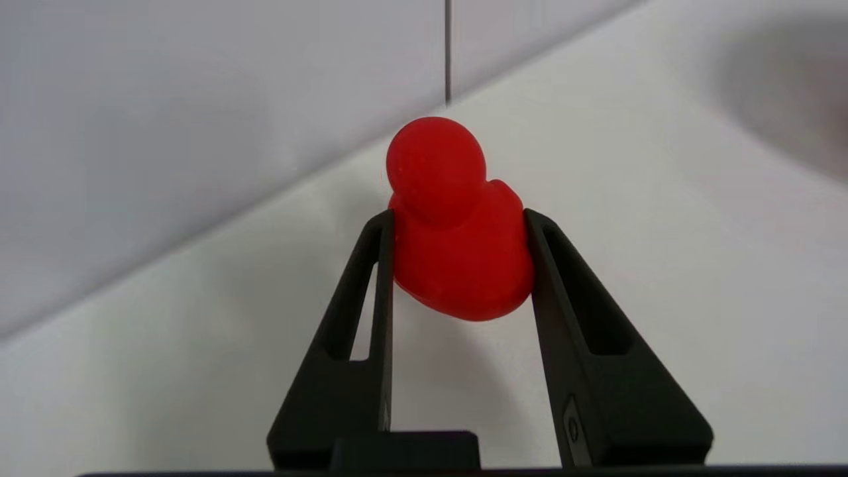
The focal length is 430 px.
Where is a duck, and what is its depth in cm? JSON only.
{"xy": [459, 248], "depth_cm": 11.4}
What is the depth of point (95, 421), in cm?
17.3
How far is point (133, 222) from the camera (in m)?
0.193
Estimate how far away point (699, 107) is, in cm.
24.9
